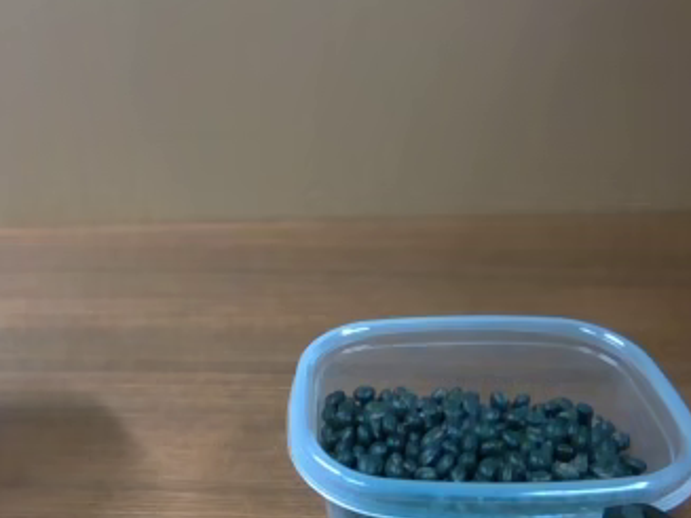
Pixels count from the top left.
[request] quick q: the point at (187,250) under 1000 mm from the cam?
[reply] yes
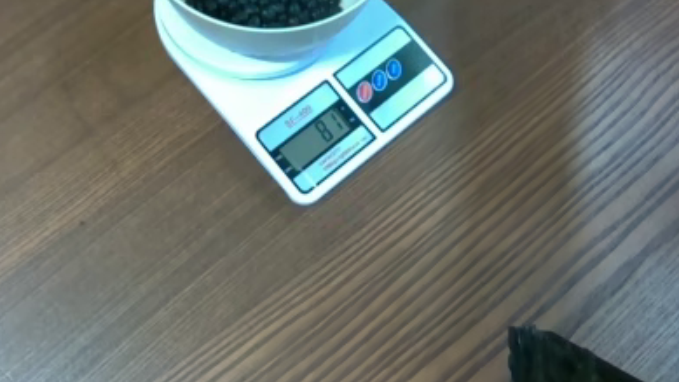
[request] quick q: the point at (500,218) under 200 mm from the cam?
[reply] no
